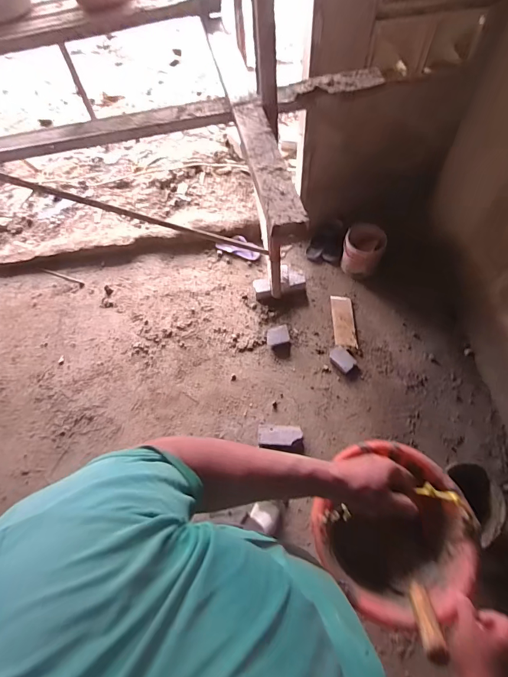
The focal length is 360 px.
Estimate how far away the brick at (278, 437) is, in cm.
144.8
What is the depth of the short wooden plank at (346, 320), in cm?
168.0
